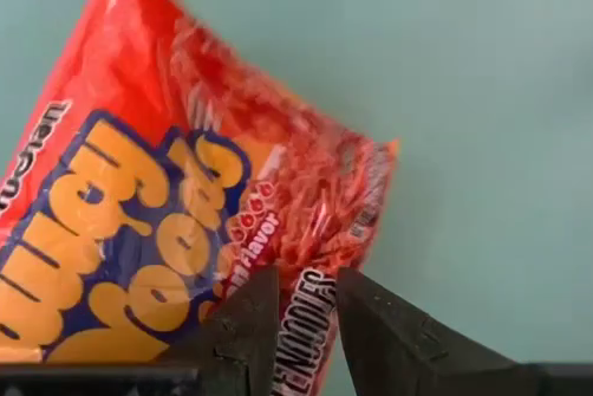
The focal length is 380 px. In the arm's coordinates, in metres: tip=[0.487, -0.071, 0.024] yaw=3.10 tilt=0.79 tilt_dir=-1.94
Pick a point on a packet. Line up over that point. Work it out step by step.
Packet: pixel (163, 225)
Spot straight below the gripper: (308, 283)
Gap right in the image ≈ -0.041 m
Gap up in the image ≈ 0.009 m
Image right, in the arm's axes = (cos(yaw), sin(yaw)) = (cos(3.10), sin(3.10)) = (-0.999, 0.042)
Image up, in the arm's axes = (-sin(yaw), cos(yaw)) = (-0.042, -0.999)
Move = gap right × image right + gap up × image up = -0.041 × (-0.999, 0.042) + 0.009 × (-0.042, -0.999) = (0.041, -0.011) m
New position = tip + move = (0.487, -0.071) + (0.041, -0.011) = (0.528, -0.082) m
Distance to move = √(0.041² + (-0.011)²) = 0.042 m
Lined up before moving (within 0.02 m)? 0.042 ≥ 0.02, so no
